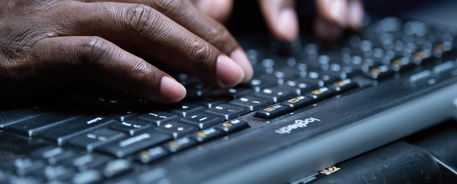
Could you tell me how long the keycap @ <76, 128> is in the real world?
around 1.4 in
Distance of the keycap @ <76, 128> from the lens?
around 11.8 in
